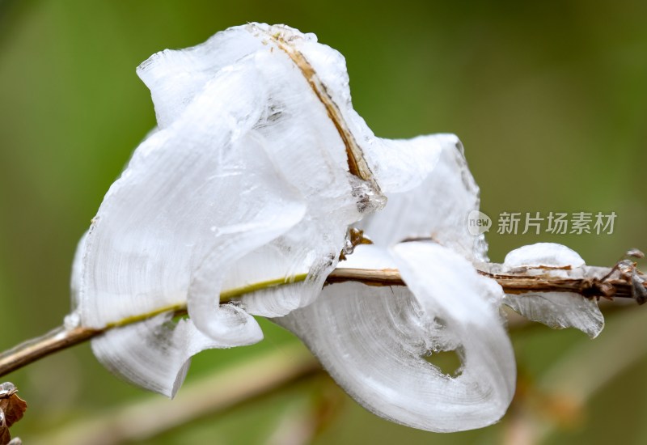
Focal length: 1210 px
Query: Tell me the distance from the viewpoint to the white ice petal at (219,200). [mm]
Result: 218 millimetres
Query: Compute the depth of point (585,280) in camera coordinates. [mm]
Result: 216 millimetres
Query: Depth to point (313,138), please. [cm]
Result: 22.1 centimetres
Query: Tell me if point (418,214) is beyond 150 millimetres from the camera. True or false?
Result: true
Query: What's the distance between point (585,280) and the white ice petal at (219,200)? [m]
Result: 0.067 metres
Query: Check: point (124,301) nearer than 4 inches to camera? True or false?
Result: false
